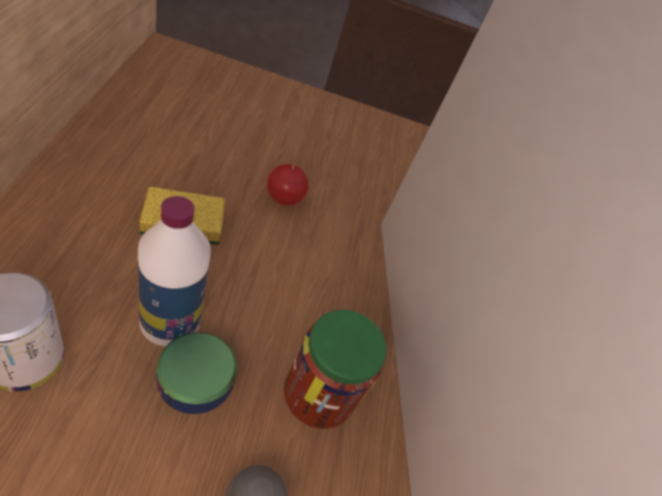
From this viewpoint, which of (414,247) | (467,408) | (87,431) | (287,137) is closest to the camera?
(467,408)

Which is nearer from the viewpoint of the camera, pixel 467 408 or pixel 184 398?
pixel 467 408

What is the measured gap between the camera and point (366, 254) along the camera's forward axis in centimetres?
77.3

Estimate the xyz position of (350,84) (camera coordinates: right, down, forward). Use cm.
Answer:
(6.7, -57.4, 179.7)

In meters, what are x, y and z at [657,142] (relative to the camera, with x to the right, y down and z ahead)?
(0.197, -0.064, 0.311)

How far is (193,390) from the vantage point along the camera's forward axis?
53.5cm

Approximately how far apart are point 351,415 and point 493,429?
210mm

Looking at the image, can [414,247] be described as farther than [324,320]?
Yes

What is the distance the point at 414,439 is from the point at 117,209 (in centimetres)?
48.6

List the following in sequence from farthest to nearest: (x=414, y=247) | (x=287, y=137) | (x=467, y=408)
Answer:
1. (x=287, y=137)
2. (x=414, y=247)
3. (x=467, y=408)

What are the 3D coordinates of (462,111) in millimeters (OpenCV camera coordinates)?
(151, -157, 590)

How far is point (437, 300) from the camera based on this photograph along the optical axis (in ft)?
1.891

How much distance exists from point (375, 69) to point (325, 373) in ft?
4.760

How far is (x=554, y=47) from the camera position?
0.431 metres

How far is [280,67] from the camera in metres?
2.496

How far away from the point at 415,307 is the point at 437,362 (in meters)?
0.096

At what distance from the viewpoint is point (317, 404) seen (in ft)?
1.753

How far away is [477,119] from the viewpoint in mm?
550

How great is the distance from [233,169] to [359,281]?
0.891 ft

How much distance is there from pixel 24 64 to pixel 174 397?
44.8 cm

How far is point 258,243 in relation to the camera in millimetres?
730

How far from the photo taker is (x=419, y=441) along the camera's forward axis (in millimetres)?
562
